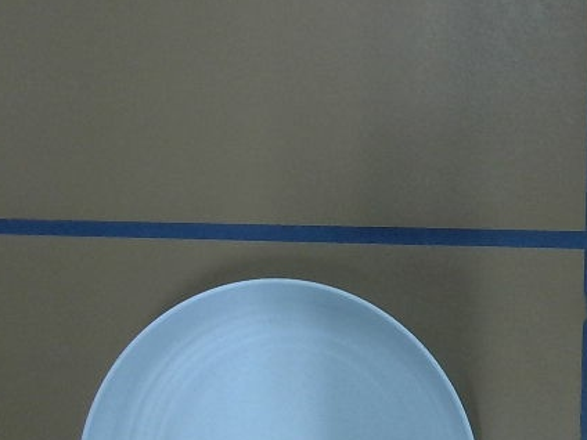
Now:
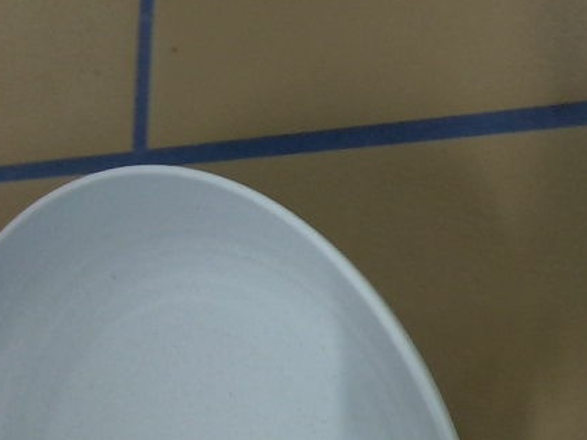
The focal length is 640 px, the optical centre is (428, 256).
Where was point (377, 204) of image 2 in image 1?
[146, 282]
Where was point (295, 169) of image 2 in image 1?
[83, 250]
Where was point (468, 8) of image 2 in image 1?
[219, 147]
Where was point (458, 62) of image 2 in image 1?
[210, 185]
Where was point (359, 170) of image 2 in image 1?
[133, 256]
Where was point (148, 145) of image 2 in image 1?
out of view
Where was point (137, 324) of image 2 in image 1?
out of view
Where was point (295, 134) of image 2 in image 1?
[84, 223]
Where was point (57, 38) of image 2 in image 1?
out of view
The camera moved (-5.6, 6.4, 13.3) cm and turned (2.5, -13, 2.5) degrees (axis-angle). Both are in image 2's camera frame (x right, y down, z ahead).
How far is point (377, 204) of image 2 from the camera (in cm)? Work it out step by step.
Match in image 1: (146, 282)
Lens distortion: small
Without the rotation = (146, 282) rotated by (-2.5, 13, -2.5) degrees = (307, 316)
Parallax in y = 316 - 204 = 112 px
Pixels from centre = 316 - 256 = 60 px
Depth = (focal length * move down - pixels from centre * move ahead) / parallax = (640 * 6.4 - 60 * 13.3) / 112 = (4096 - 798) / 112 = 3298 / 112 = 29.4 cm
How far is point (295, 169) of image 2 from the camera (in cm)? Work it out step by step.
Match in image 1: (83, 250)
Lens distortion: small
Without the rotation = (83, 250) rotated by (-2.5, 13, -2.5) degrees = (253, 288)
Parallax in y = 288 - 169 = 119 px
Pixels from centre = 288 - 256 = 32 px
Depth = (focal length * move down - pixels from centre * move ahead) / parallax = (640 * 6.4 - 32 * 13.3) / 119 = (4096 - 425.6) / 119 = 3670.4 / 119 = 30.8 cm
